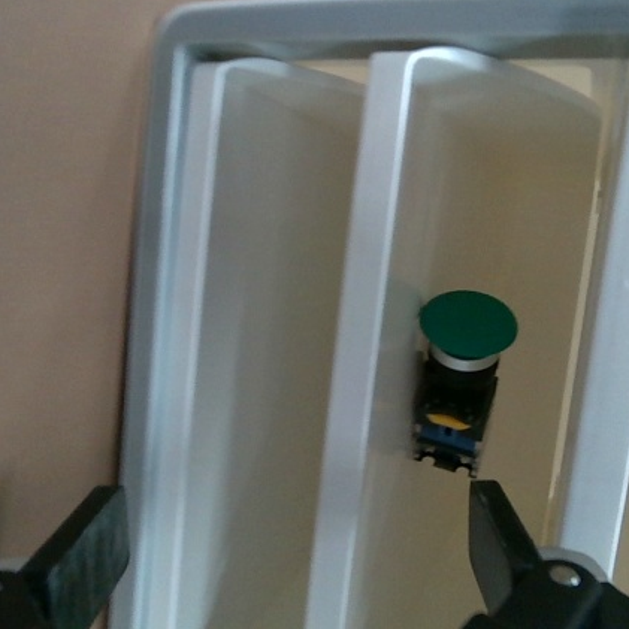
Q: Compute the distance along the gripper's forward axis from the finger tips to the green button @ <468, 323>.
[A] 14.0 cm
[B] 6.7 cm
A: B
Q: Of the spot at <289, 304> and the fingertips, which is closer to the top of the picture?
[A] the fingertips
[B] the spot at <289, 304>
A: B
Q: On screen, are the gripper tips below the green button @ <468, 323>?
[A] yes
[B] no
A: A
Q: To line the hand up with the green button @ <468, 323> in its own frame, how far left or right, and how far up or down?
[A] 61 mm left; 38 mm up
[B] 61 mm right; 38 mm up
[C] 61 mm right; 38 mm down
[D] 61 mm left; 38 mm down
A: B
